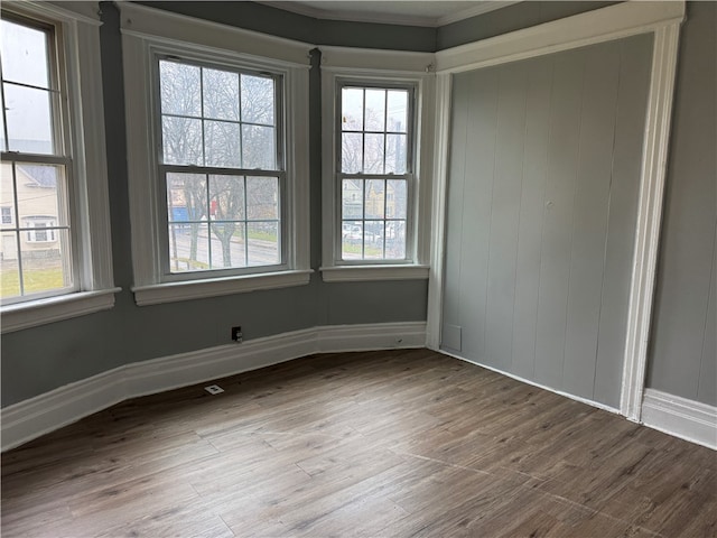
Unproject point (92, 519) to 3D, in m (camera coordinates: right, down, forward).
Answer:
(-1.08, 1.01, 1.97)

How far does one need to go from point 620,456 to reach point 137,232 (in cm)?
301

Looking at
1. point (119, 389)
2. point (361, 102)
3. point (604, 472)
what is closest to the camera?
point (604, 472)

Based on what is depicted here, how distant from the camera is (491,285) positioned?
11.9 feet

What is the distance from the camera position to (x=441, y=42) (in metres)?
3.80

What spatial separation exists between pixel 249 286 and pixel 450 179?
175cm

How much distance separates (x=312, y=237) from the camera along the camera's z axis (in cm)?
384

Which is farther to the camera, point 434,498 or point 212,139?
point 212,139

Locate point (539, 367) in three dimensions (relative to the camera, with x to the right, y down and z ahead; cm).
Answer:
(125, 68, 338)

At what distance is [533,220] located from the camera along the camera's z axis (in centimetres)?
332

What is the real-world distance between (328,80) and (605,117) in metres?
1.95

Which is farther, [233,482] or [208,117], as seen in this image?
[208,117]

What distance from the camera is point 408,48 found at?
379 cm

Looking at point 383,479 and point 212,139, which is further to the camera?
point 212,139

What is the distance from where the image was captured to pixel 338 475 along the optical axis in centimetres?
231

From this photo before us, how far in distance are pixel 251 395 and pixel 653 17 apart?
10.6 ft

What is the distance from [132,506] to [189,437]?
1.91 feet

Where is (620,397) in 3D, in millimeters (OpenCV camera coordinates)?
(1593, 781, 2967)

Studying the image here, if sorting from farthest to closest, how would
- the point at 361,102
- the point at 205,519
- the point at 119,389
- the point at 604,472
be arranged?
the point at 361,102 → the point at 119,389 → the point at 604,472 → the point at 205,519

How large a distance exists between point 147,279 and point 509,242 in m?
2.46

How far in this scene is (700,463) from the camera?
245 centimetres

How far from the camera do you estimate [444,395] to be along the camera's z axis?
3.23m

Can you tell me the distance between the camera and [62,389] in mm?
2729
